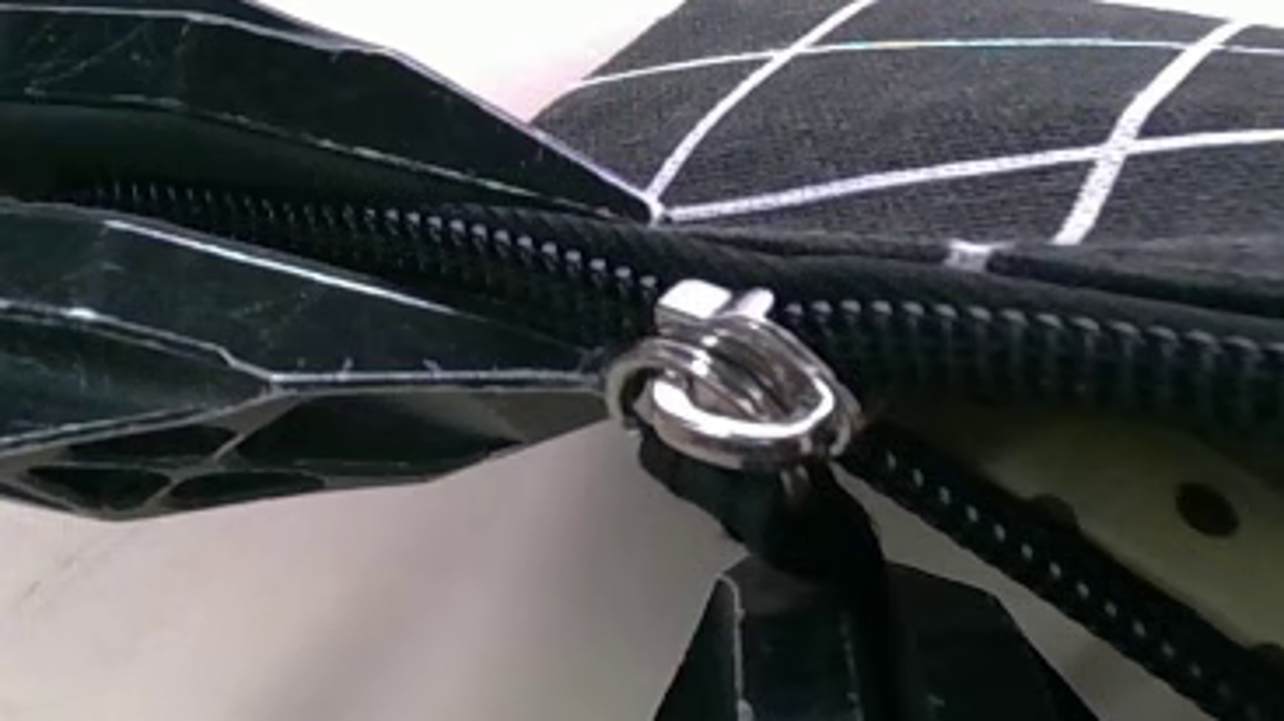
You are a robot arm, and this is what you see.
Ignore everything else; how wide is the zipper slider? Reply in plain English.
The zipper slider is approximately 1.2 centimeters in width.
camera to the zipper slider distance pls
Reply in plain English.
The depth at the zipper slider is 7.5 centimeters.
